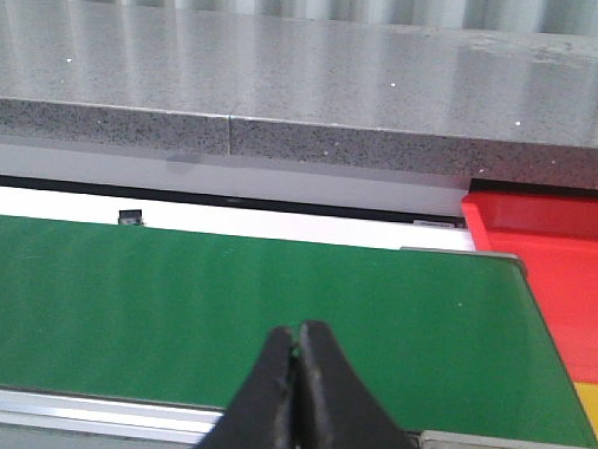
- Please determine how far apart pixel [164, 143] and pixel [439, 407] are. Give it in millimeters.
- Around 370 mm, point to point.
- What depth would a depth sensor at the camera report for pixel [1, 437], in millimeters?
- I'd estimate 271 mm.
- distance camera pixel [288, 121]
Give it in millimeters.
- Approximately 517 mm.
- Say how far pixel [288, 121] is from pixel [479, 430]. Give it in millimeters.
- About 333 mm, straight-line.
